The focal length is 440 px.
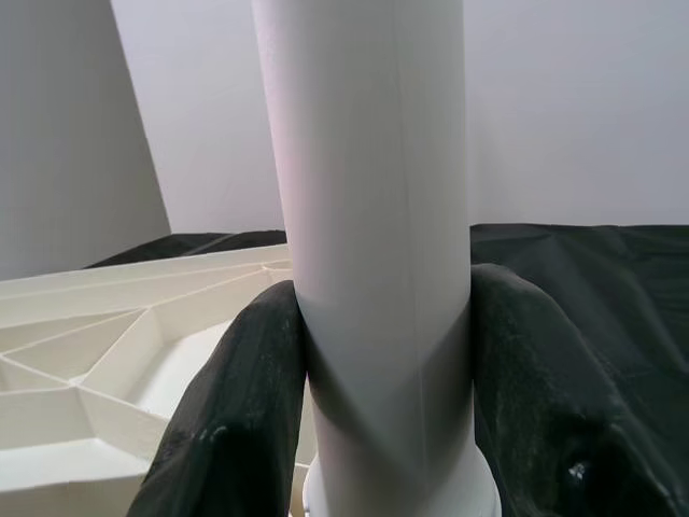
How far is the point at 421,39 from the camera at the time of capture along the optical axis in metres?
0.066

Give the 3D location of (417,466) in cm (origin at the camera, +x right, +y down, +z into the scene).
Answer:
(1.3, 4.0, 8.1)

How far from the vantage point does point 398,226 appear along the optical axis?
0.070 meters

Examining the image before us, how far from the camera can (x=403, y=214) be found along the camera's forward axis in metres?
0.070

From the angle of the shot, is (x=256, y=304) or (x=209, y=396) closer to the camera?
(x=209, y=396)

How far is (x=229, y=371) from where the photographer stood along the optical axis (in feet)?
0.210

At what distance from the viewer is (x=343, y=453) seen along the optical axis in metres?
0.084

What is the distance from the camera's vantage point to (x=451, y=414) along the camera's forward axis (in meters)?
0.081

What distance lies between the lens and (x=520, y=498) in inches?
2.53

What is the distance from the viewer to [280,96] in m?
0.074

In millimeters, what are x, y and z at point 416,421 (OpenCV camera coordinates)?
(13, 30, 78)

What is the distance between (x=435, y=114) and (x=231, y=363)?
0.164ft

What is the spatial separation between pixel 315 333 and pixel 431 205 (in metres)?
0.031

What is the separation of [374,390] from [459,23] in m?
0.063

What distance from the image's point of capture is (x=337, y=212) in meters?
0.071

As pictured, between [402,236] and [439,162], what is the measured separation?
14 mm

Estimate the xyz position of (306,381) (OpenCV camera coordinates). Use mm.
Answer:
(-9, 28, 96)

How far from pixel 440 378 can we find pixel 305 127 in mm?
49
